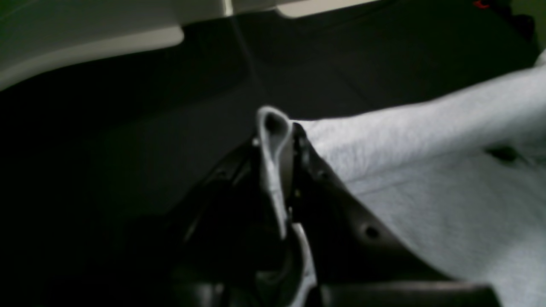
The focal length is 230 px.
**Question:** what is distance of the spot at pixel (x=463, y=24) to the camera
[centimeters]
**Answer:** 60.6 cm

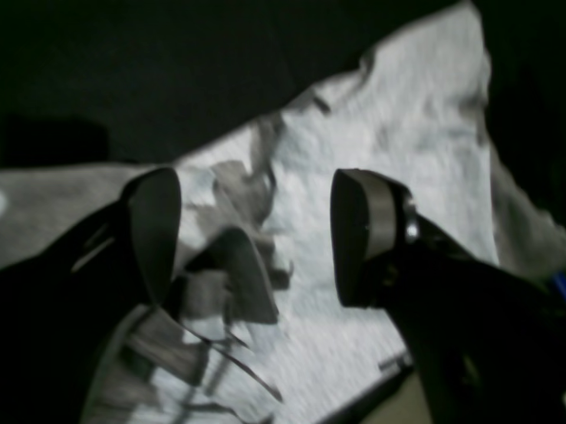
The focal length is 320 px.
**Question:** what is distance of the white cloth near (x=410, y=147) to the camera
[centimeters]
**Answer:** 20.3 cm

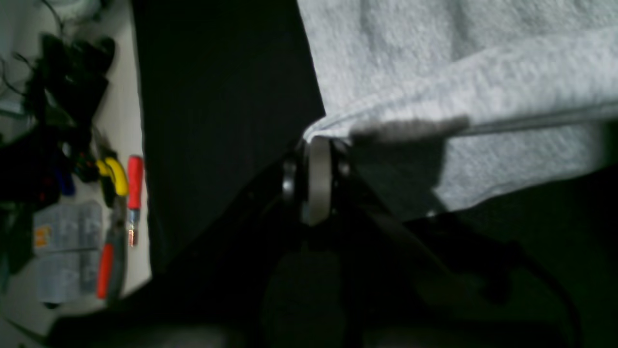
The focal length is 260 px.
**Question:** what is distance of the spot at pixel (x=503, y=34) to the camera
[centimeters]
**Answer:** 15.8 cm

